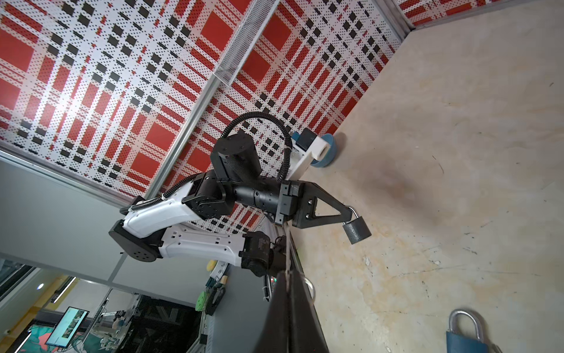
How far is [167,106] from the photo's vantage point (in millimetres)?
637

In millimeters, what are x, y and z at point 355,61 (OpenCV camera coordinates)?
(250, -371, 709)

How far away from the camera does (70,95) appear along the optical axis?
1.874 ft

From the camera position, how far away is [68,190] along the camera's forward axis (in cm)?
66.6

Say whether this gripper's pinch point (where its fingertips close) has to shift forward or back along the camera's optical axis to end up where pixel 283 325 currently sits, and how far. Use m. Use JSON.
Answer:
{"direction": "back", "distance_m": 0.032}

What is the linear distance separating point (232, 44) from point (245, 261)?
56.0 centimetres

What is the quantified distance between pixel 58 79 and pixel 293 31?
68.7cm

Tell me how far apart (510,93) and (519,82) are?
0.021 meters

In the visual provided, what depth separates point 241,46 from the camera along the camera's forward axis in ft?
1.903

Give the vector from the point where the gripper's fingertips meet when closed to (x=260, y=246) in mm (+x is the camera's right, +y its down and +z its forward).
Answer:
(-62, 122, 402)

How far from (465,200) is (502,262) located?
0.293 feet

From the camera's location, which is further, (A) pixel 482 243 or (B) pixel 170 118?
(B) pixel 170 118

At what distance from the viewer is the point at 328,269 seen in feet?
1.495

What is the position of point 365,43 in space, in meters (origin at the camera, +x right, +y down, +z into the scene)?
(0.281, -0.424, 0.692)

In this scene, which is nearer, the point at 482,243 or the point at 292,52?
the point at 482,243

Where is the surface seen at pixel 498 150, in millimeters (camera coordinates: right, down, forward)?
(330, -33, 306)

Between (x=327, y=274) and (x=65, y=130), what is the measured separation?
0.852 metres

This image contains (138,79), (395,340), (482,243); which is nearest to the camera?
(482,243)

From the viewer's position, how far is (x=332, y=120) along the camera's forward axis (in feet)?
2.538

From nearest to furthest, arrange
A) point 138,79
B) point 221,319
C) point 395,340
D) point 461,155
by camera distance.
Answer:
point 395,340 → point 461,155 → point 138,79 → point 221,319

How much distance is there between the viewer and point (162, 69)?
59.6 cm

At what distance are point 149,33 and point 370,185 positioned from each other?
715 mm

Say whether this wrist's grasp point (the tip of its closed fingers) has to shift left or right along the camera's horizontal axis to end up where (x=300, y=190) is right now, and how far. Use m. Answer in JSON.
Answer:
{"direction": "right", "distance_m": 0.023}

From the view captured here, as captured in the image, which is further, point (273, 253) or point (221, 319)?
point (221, 319)

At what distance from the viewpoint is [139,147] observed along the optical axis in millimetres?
667

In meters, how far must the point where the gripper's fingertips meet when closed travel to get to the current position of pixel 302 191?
0.215

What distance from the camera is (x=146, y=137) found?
658mm
